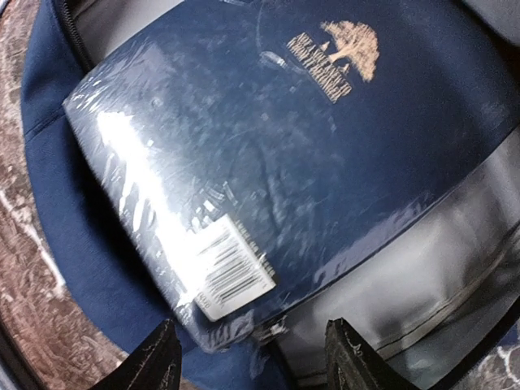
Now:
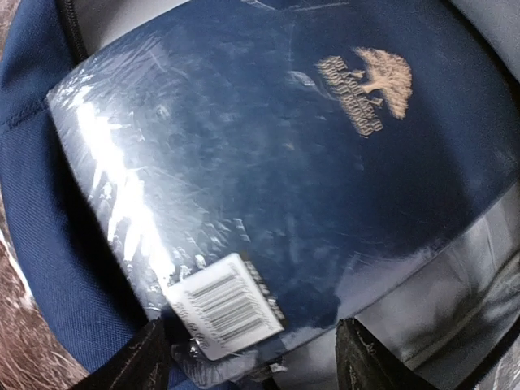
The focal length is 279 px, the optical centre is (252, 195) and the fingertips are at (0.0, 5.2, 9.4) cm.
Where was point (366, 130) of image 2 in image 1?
[335, 93]
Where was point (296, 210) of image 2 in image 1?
[275, 171]
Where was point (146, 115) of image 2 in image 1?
[144, 107]
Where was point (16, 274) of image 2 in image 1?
[49, 266]
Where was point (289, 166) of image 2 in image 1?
[266, 134]
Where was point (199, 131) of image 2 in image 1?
[187, 113]
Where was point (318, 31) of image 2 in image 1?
[283, 14]
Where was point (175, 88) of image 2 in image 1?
[165, 82]
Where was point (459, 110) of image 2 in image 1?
[429, 64]
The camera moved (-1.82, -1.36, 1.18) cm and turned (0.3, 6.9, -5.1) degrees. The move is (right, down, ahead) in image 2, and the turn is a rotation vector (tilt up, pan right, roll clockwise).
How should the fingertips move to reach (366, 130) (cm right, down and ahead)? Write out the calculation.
Match in image 1: (335, 93)
Lens distortion: noticeable, but triangulation still works here
Corrected for the turn = (335, 93) rotated by (-0.3, -6.9, 5.1) degrees = (308, 104)
Parallax in x = 308 − 366 = -58 px
Pixels from centre = 308 − 252 = 56 px
Depth = (focal length × move right − pixels from centre × move ahead) / parallax = (279 × (-1.82) − 56 × 1.18) / (-58) = (-507.78 − 66.08) / (-58) = -573.86 / (-58) = 9.9 cm
Right of the camera ≈ 4.4 cm
Down from the camera ≈ -2.5 cm
From the fingertips = (right, down, depth) − fingertips = (4.4, -2.5, 9.9) − (0.0, 5.2, 9.4) = (4.4, -7.7, 0.5) cm
Between the fingers? no
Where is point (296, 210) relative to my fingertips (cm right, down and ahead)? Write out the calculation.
Match in image 1: (275, 171)
Lens distortion: small
Corrected for the turn = (275, 171) rotated by (-0.3, -6.9, 5.1) degrees = (243, 173)
Parallax in x = 243 − 296 = -53 px
Pixels from centre = 243 − 252 = -9 px
Depth = (focal length × move right − pixels from centre × move ahead) / parallax = (279 × (-1.82) − (-9) × 1.18) / (-53) = (-507.78 − (-10.62)) / (-53) = -497.16 / (-53) = 9.4 cm
Right of the camera = (x − centre x) × depth / focal length = (296 − 252) × 9.4 / 279 = 1.5 cm
Down from the camera = (y − centre y) × depth / focal length = (210 − 195) × 9.4 / 279 = 0.5 cm
From the fingertips = (right, down, depth) − fingertips = (1.5, 0.5, 9.4) − (0.0, 5.2, 9.4) = (1.5, -4.7, 0.0) cm
Between the fingers? no
